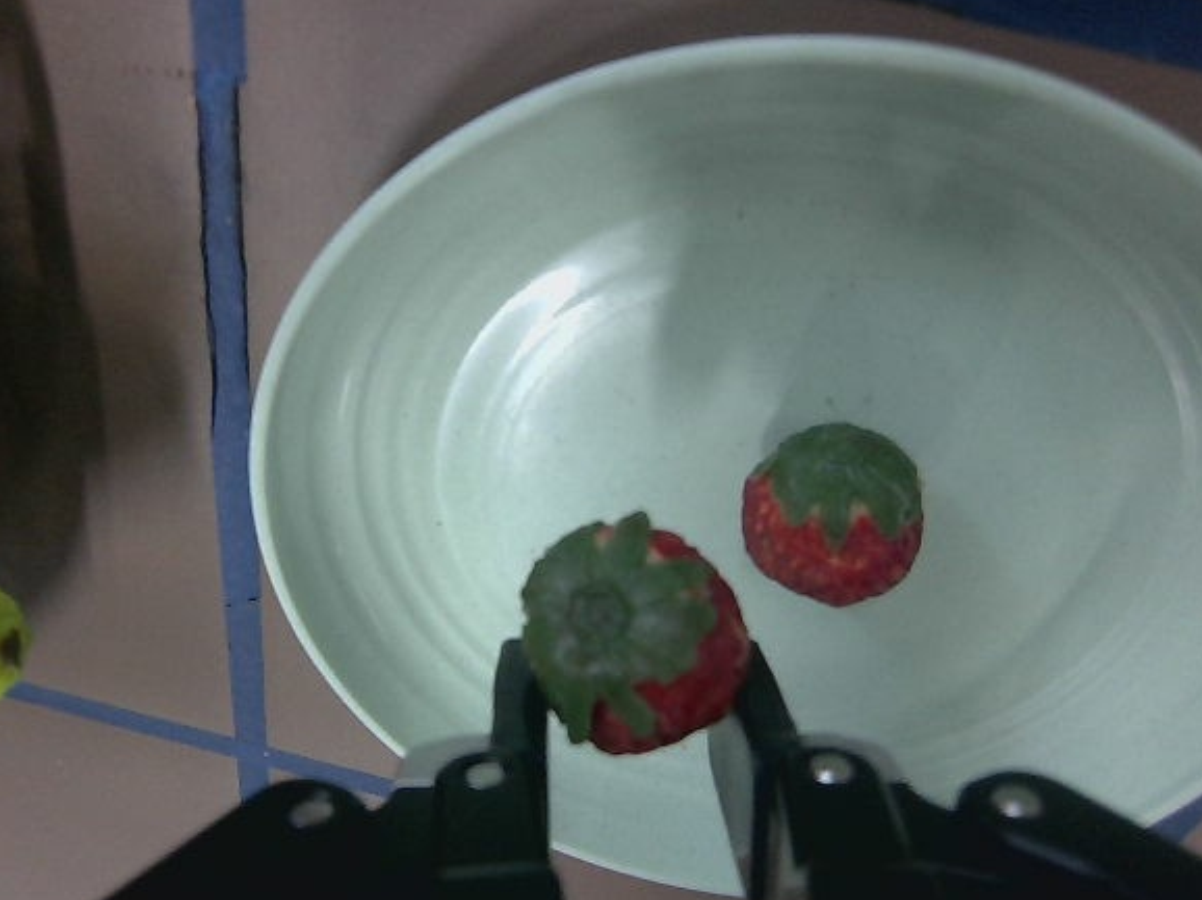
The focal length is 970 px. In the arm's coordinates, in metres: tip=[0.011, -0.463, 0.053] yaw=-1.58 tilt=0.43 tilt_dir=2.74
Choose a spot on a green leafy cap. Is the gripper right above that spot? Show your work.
Green leafy cap: pixel (622, 616)
Where the gripper would land: (664, 507)
Offset right in the image ≈ 0.001 m
Offset up in the image ≈ 0.035 m (measured in the arm's xy plane; from this camera angle, the point appears below the landing spot)
Image right, in the arm's axes = (cos(yaw), sin(yaw)) = (cos(-1.58), sin(-1.58)) = (-0.009, -1.000)
Image up, in the arm's axes = (-sin(yaw), cos(yaw)) = (1.000, -0.009)
Move = offset right × image right + offset up × image up = 0.001 × (-0.009, -1.000) + 0.035 × (1.000, -0.009) = (0.035, -0.001) m
Goal = tip + move = (0.011, -0.463) + (0.035, -0.001) = (0.046, -0.464) m
Length of the move = √(0.035² + (-0.001)²) = 0.035 m
Lined up (within 0.02 m)? 0.035 ≥ 0.02, so no
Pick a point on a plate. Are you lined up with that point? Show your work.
Plate: pixel (693, 252)
Where the gripper would land: (664, 507)
Offset right in the image ≈ 0.003 m
Offset up in the image ≈ 0.057 m
Image right, in the arm's axes = (cos(yaw), sin(yaw)) = (cos(-1.58), sin(-1.58)) = (-0.009, -1.000)
Image up, in the arm's axes = (-sin(yaw), cos(yaw)) = (1.000, -0.009)
Move = offset right × image right + offset up × image up = 0.003 × (-0.009, -1.000) + 0.057 × (1.000, -0.009) = (0.057, -0.004) m
Goal = tip + move = (0.011, -0.463) + (0.057, -0.004) = (0.068, -0.467) m
Length of the move = √(0.057² + (-0.004)²) = 0.057 m
Lined up (within 0.02 m)? 0.057 ≥ 0.02, so no
